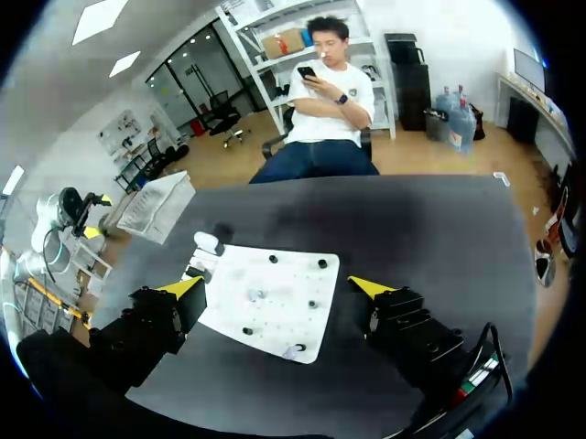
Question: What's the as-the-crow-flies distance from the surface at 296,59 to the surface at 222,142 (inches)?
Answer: Roughly 84.2in.

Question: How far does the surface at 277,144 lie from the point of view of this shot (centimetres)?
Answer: Roughly 225.7cm.

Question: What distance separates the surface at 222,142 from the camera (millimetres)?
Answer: Roughly 3249mm.

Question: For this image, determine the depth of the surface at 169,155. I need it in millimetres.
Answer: Roughly 3675mm.

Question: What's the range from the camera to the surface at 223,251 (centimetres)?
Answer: Roughly 35.7cm.

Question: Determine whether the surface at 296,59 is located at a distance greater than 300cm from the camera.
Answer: No.

